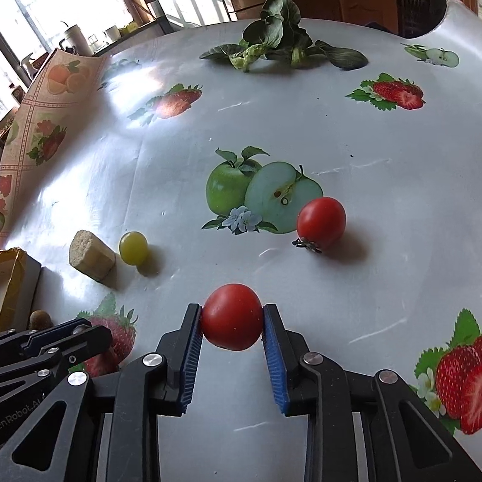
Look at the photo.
If the image is cropped to the columns between its left edge and the red tomato at (231,318)'s center, is the cherry tomato at (321,219)'s center inside the crop?
No

If the frame were rotated by two half-turns, where would the cherry tomato at (321,219) sit relative to the red tomato at (231,318), left or right?
Right

